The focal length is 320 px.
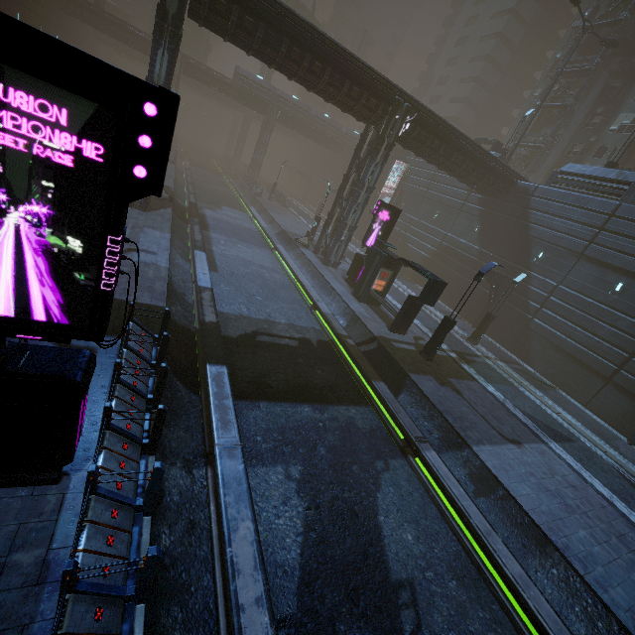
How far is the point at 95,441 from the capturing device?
240 inches

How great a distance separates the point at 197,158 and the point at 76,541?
241 ft

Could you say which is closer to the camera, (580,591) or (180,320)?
(580,591)

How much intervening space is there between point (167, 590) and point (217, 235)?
2270cm

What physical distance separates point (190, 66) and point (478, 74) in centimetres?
4344

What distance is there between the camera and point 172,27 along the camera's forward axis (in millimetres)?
15258

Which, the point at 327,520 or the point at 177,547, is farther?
the point at 327,520

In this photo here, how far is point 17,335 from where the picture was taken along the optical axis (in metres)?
3.96

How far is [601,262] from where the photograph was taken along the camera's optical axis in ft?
68.7

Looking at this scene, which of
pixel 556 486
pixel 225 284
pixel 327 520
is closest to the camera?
pixel 327 520

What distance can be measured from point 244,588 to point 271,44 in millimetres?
22220

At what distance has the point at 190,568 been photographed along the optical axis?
5.72 meters

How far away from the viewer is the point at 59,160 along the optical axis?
3.28 meters

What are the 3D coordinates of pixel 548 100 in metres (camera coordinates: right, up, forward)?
(27.34, 25.69, 37.62)

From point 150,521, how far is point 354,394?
29.2 feet

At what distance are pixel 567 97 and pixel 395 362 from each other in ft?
142

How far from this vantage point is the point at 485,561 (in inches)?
328

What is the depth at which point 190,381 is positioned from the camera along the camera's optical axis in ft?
32.0

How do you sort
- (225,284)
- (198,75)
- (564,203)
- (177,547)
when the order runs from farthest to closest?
1. (198,75)
2. (564,203)
3. (225,284)
4. (177,547)

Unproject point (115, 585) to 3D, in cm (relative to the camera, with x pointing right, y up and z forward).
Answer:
(-260, -346, 409)

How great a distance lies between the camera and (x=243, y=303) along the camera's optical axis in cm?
1620

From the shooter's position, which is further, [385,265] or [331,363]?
[385,265]

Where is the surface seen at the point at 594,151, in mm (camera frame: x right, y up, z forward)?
(30352, 18189, 34750)
